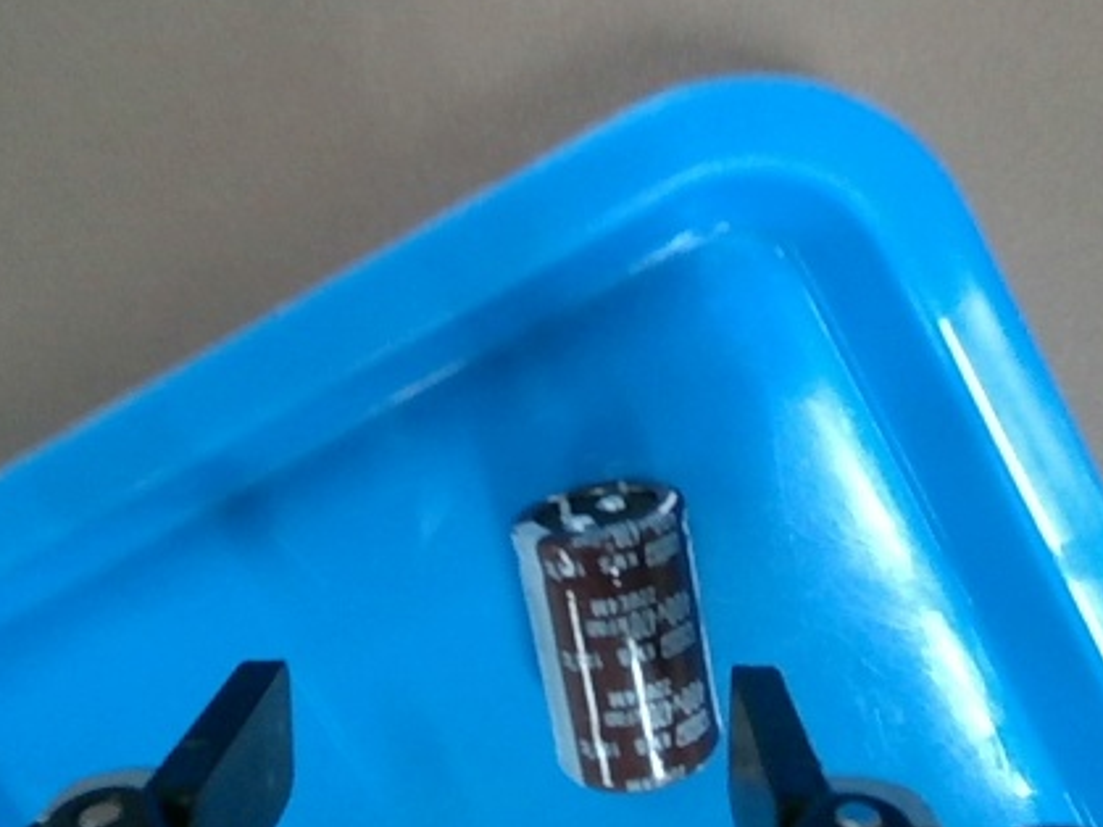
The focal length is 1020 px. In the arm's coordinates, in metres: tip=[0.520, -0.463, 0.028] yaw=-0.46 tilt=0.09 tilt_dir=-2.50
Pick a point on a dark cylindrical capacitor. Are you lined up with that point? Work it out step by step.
Dark cylindrical capacitor: at (606, 554)
Spot straight below the gripper: (524, 652)
Gap right in the image: about 0.016 m
Gap up in the image: about 0.030 m
Image right, in the arm's axes = (cos(yaw), sin(yaw)) = (cos(-0.46), sin(-0.46)) = (0.896, -0.444)
Image up, in the arm's axes = (-sin(yaw), cos(yaw)) = (0.444, 0.896)
Move = gap right * image right + gap up * image up = 0.016 * (0.896, -0.444) + 0.030 * (0.444, 0.896) = (0.028, 0.020) m
New position = tip + move = (0.520, -0.463) + (0.028, 0.020) = (0.548, -0.443) m
Distance to move = sqrt(0.028^2 + 0.020^2) = 0.034 m
Lined up (within 0.02 m)? 0.034 >= 0.02, so no
